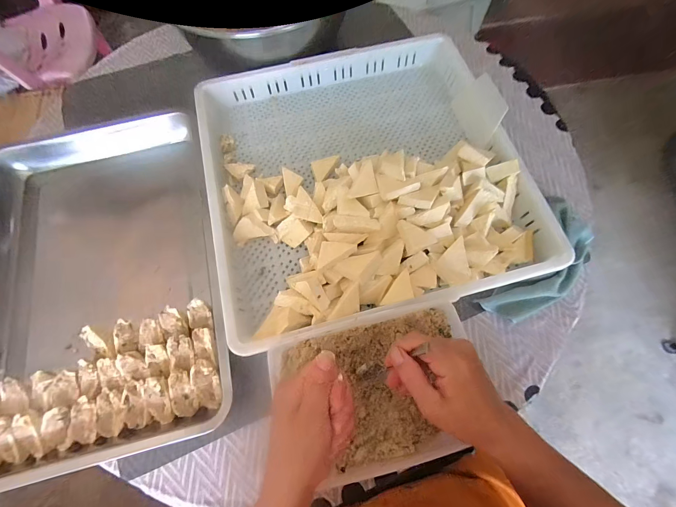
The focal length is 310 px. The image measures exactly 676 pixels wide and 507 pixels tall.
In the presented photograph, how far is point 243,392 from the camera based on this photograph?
414mm

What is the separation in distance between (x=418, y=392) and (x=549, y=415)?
101.2 cm

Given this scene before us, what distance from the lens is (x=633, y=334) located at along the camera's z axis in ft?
3.44

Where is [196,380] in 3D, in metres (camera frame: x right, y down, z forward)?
(-0.174, 0.156, 0.382)

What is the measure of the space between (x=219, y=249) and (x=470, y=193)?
365mm

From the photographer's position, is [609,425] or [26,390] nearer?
[26,390]

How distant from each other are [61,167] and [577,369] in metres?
1.46

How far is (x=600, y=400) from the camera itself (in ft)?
3.25

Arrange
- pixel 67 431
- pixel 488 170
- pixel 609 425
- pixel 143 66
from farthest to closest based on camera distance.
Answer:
1. pixel 609 425
2. pixel 143 66
3. pixel 488 170
4. pixel 67 431

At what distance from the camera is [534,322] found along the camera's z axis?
42.9cm

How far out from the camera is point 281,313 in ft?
1.34

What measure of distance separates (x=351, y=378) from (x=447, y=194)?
0.28 metres

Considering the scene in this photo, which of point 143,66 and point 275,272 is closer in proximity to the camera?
point 275,272

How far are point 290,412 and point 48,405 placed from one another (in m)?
0.35

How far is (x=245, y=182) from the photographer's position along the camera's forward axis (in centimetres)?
49.3

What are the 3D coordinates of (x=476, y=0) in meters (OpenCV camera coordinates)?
(0.572, -1.047, 1.280)

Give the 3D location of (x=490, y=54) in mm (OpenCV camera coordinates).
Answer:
(304, -397, 616)

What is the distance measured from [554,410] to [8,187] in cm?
145.2

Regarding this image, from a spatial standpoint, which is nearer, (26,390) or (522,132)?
(26,390)

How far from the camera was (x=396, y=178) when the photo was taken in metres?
0.43

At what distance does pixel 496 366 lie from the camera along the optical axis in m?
0.41

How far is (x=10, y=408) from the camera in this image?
14.93 inches

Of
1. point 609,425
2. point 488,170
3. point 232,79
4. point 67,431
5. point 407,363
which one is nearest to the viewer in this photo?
point 407,363
